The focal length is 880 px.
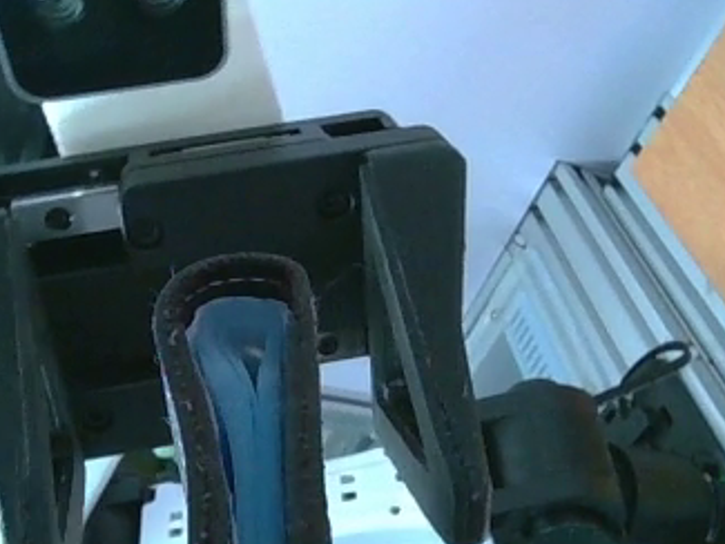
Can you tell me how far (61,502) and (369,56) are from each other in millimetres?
532

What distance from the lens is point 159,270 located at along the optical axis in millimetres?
184

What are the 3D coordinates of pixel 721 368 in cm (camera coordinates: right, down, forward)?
(20.7, 5.8, 53.3)

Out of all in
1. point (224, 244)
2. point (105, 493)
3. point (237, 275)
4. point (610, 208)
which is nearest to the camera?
point (237, 275)

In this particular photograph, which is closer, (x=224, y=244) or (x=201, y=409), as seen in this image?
(x=201, y=409)

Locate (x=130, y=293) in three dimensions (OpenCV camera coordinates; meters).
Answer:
(-0.051, 0.005, 0.189)

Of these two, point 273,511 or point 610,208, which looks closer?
point 273,511

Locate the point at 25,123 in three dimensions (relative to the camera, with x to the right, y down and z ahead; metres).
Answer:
(-0.092, -0.041, 0.236)

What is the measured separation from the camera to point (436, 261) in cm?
16.4

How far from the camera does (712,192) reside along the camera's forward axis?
1.886 feet

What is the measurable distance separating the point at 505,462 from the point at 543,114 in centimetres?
34.2

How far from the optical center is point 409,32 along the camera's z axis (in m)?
0.64

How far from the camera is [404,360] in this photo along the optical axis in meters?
0.16

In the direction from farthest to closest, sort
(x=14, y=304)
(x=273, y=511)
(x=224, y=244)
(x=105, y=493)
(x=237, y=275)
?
(x=105, y=493)
(x=224, y=244)
(x=14, y=304)
(x=237, y=275)
(x=273, y=511)

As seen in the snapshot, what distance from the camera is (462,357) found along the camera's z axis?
0.499ft

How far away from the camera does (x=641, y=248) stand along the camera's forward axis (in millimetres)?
633

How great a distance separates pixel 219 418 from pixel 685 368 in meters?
0.51

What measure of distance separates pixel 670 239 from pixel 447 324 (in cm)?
48.5

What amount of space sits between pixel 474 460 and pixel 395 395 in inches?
1.93

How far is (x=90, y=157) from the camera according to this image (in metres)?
0.19

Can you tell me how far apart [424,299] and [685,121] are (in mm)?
506

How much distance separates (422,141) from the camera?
184mm

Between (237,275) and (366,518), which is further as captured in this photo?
(366,518)
